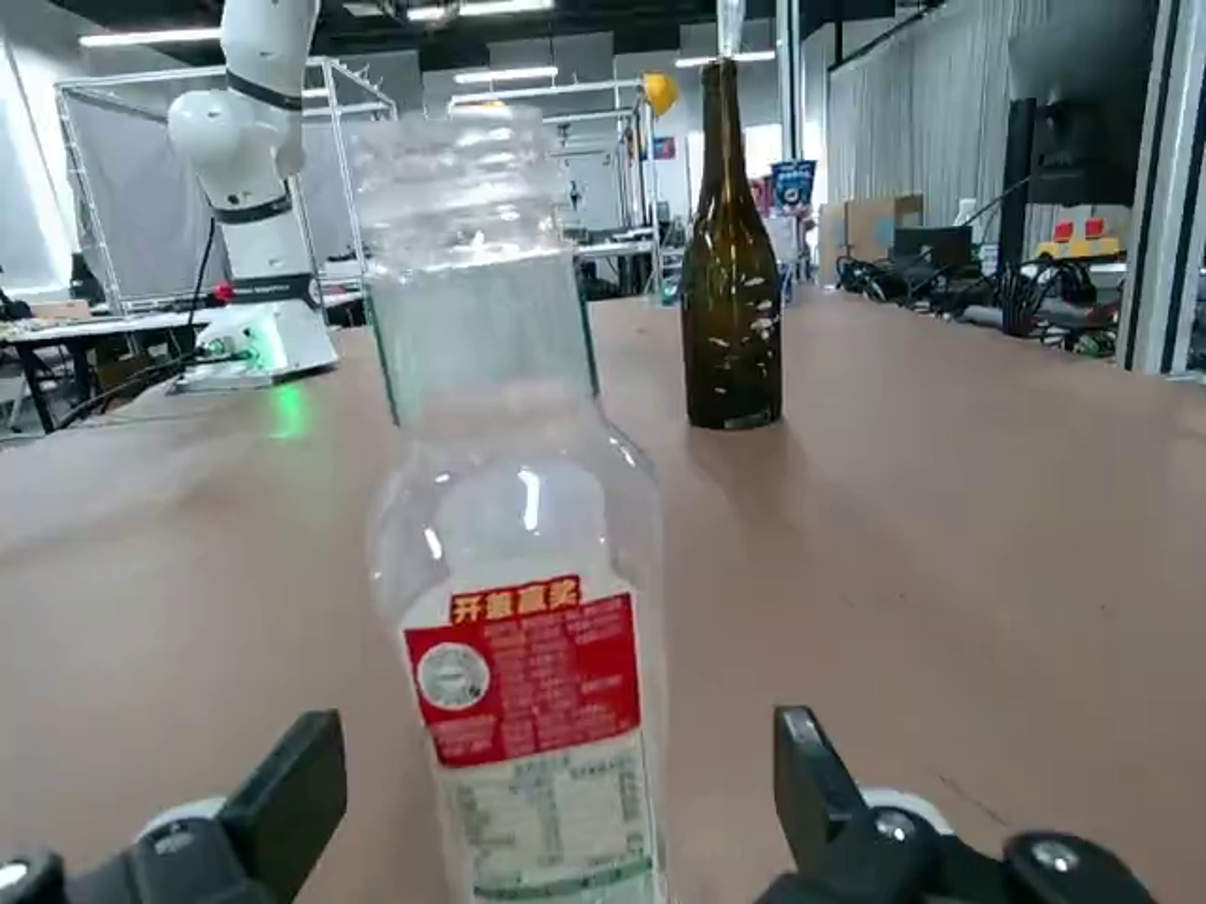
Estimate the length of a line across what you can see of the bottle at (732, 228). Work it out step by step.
Real span ~ 28.9 cm
Edges: (732, 61), (732, 428)
Span in pixels = 428 - 61 = 367 px
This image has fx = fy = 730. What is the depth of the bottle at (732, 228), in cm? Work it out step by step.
Depth = focal length * real span / span in pixels = 730 * 28.9 / 367 = 57.5 cm
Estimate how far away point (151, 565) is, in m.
0.456
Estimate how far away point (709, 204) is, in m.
0.593
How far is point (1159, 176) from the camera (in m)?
0.597
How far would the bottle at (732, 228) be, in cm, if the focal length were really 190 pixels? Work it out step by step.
Depth = focal length * real span / span in pixels = 190 * 28.9 / 367 = 15.0 cm
